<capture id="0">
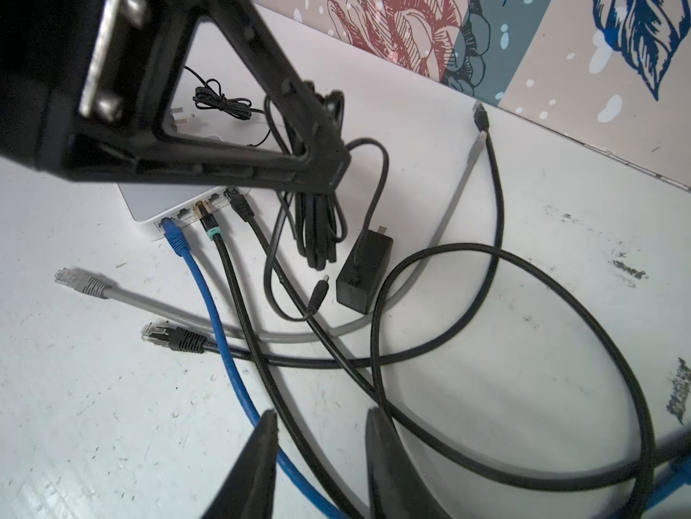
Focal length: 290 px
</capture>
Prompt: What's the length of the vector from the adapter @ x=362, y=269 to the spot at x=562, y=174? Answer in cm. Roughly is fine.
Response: It's about 27 cm.

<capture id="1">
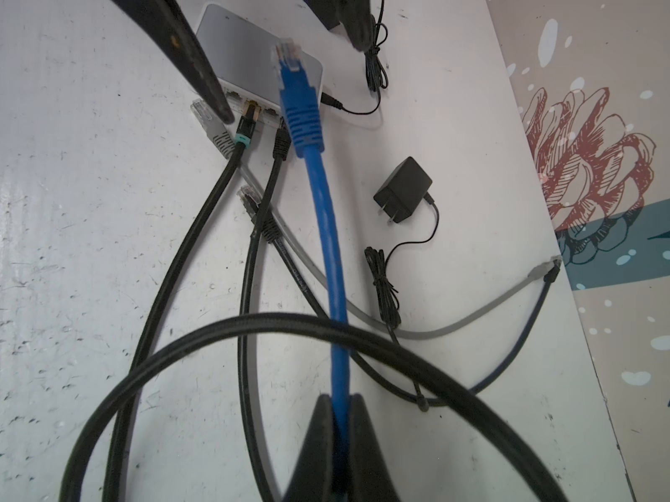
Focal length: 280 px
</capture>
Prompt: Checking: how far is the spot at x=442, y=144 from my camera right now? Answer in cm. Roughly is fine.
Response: 34 cm or so.

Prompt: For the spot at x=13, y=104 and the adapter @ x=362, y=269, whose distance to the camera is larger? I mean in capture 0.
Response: Probably the adapter @ x=362, y=269.

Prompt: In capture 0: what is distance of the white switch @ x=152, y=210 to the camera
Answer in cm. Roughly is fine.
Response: Maybe 23 cm.

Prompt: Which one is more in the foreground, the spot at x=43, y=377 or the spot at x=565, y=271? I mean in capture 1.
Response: Looks like the spot at x=43, y=377.

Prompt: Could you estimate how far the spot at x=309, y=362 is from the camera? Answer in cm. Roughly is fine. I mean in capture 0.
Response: Estimated at 20 cm.

